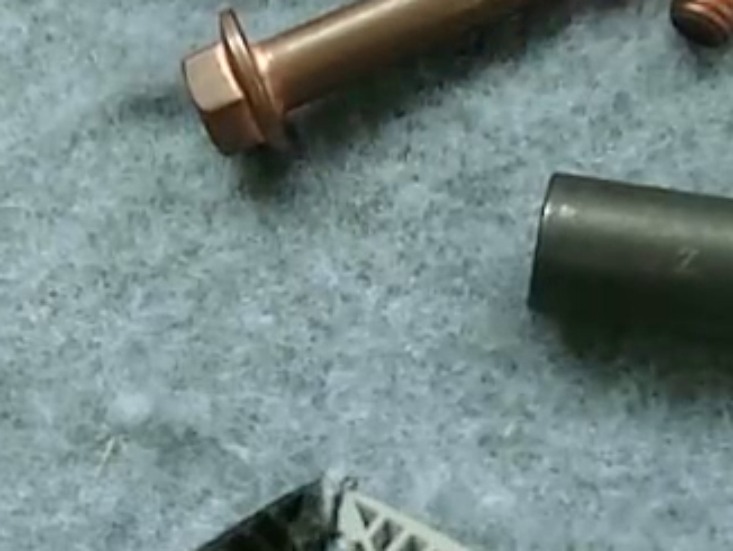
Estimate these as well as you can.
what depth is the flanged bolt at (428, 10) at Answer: It's 139 mm away.
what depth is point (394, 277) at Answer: It's 142 mm away.
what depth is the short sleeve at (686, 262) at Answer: It's 121 mm away.
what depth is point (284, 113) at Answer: It's 138 mm away.
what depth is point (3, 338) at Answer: It's 150 mm away.
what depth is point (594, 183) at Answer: It's 127 mm away.
